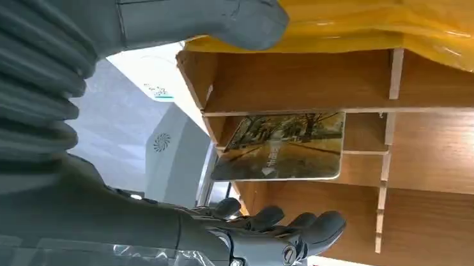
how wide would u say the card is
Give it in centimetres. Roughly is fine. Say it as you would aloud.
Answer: Five centimetres
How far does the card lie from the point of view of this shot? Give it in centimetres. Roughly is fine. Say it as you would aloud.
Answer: Eleven centimetres
